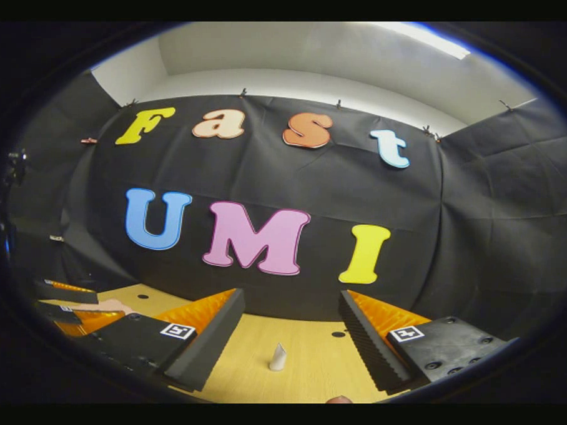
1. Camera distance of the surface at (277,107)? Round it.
75 centimetres
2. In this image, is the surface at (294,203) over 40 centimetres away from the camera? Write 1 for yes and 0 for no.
1
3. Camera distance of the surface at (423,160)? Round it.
72 centimetres
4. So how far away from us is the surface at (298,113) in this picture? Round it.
75 centimetres
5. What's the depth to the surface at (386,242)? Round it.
69 centimetres
